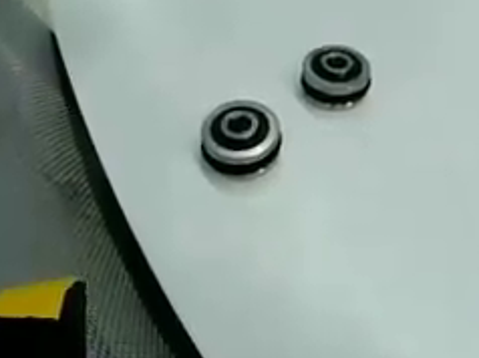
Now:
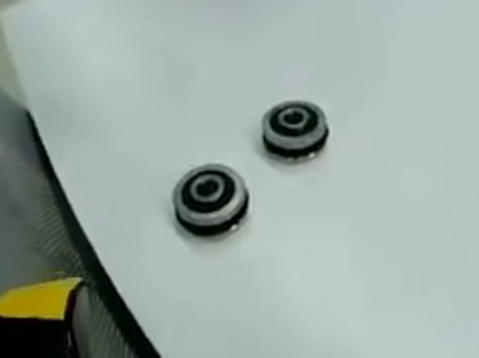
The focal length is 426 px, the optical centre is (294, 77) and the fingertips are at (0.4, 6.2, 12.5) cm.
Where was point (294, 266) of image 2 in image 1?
[322, 220]
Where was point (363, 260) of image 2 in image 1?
[393, 223]
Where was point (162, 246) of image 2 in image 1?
[184, 183]
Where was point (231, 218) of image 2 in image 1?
[260, 159]
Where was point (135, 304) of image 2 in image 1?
[149, 245]
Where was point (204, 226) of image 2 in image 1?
[231, 165]
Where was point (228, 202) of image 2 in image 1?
[260, 141]
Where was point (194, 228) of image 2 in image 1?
[220, 166]
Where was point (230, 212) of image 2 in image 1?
[261, 153]
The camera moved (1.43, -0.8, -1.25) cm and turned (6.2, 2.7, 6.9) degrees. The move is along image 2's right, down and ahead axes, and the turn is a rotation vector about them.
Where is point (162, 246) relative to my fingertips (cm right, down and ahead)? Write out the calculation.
Same point in image 1: (184, 183)
Lens distortion: too large to triangulate
Depth by eye: about 22.1 cm
Right of the camera: about -7.5 cm
Down from the camera: about 9.6 cm
From the fingertips = (right, down, depth) - fingertips = (-7.5, 9.6, 22.1) - (0.4, 6.2, 12.5) = (-7.9, 3.4, 9.6) cm
Between the fingers? no
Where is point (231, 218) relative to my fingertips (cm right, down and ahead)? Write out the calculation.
Same point in image 1: (260, 159)
Lens distortion: too large to triangulate
Depth by eye: about 21.9 cm
Right of the camera: about -3.4 cm
Down from the camera: about 7.6 cm
From the fingertips = (right, down, depth) - fingertips = (-3.4, 7.6, 21.9) - (0.4, 6.2, 12.5) = (-3.8, 1.4, 9.4) cm
Between the fingers? no
